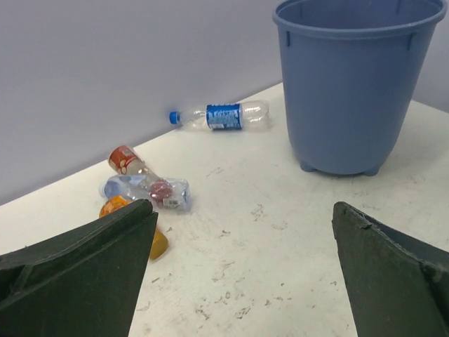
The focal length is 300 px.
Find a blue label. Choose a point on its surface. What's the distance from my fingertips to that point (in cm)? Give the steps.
Where the fingertips would meet: at (241, 206), depth ~ 14.9 cm
Blue label: at (224, 112), depth ~ 68.1 cm
Ahead = object depth - fingertip depth = 68.1 - 14.9 = 53.2 cm
Right of the fingertips ~ -5.8 cm
Down from the fingertips ~ -15.0 cm
Total distance = sqrt(ahead**2 + right**2 + down**2) = sqrt(53.2**2 + (-5.8)**2 + (-15.0)**2) = 55.6 cm
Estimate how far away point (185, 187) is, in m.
0.527
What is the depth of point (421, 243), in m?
0.090
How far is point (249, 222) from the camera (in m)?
0.507
